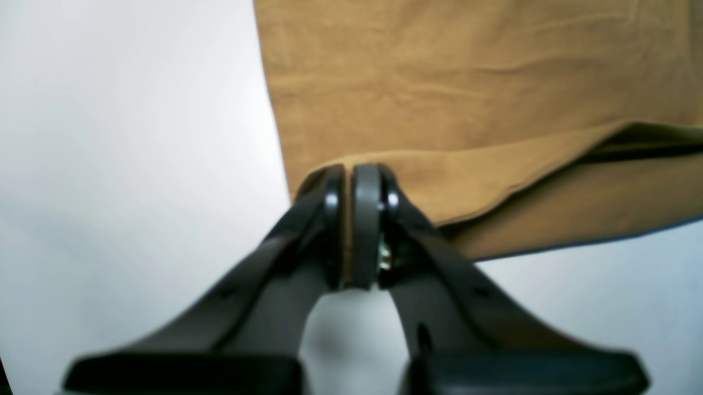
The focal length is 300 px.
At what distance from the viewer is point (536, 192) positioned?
0.757ft

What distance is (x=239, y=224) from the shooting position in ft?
0.704

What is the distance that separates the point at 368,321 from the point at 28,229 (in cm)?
24.6

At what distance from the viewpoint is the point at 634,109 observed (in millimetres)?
250

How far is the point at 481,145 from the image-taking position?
237 mm

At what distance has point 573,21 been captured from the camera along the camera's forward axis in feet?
0.819

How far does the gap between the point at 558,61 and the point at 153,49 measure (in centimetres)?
32.1

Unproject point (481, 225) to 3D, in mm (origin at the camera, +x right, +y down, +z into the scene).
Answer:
(92, 19, 220)

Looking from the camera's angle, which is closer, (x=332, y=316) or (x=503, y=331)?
(x=503, y=331)

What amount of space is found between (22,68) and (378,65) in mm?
263

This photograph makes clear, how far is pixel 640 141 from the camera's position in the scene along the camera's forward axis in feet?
0.790

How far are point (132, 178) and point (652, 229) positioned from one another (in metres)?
0.401

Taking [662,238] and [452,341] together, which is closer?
[452,341]

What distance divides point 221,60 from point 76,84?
106mm

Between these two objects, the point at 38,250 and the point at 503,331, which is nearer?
the point at 503,331

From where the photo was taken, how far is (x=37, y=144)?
0.209 m

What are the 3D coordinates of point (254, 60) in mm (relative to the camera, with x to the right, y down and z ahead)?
(-78, -106, 225)

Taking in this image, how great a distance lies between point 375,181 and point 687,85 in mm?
339

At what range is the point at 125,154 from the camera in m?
0.212

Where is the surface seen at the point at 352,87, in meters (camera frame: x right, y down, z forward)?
(-0.004, -0.087, 0.230)

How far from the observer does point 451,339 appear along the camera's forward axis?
2.47 inches
